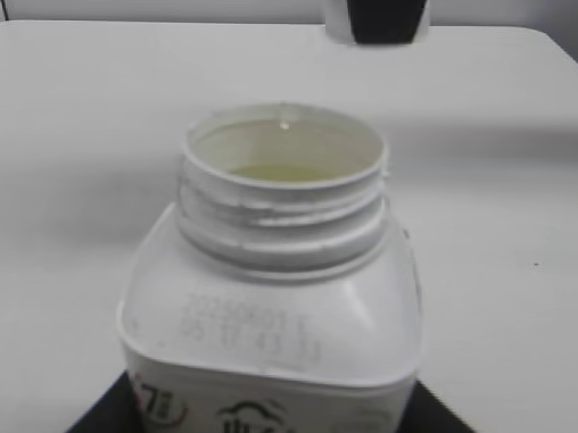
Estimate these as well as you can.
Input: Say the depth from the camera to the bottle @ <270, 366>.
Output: 8.6cm
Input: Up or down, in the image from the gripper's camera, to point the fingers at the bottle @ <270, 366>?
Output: Up
